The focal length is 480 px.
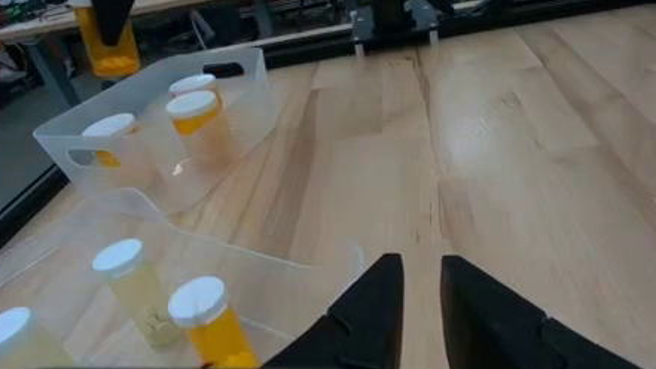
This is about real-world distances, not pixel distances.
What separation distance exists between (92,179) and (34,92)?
16.115 feet

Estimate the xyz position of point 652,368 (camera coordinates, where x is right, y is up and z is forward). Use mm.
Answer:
(152, -86, 206)

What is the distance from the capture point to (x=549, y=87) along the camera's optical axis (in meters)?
0.479

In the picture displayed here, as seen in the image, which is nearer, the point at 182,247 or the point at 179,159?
the point at 182,247

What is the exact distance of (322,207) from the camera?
386mm

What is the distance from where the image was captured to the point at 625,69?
0.475 meters

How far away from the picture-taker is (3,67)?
4.219m

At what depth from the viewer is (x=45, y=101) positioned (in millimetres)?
4366

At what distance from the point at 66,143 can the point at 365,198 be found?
10.23 inches

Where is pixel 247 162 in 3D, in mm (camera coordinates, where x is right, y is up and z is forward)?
(-77, 21, 485)

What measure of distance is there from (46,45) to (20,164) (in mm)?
814

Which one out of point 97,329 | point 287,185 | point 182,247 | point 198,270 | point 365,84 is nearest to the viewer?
point 97,329

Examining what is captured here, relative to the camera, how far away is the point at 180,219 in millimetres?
425

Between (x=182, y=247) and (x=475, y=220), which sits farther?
(x=182, y=247)

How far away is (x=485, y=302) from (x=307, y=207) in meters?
0.318

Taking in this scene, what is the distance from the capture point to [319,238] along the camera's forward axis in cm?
35.3

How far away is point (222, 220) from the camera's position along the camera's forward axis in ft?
1.330

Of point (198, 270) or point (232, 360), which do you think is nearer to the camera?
point (232, 360)

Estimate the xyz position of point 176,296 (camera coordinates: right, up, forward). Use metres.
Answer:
(-0.070, -0.053, 0.233)

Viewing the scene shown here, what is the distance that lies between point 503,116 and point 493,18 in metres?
0.295

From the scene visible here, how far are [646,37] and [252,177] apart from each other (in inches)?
18.95

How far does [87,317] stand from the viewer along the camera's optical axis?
340 millimetres

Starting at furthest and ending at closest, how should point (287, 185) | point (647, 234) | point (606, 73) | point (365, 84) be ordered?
point (365, 84) → point (606, 73) → point (287, 185) → point (647, 234)
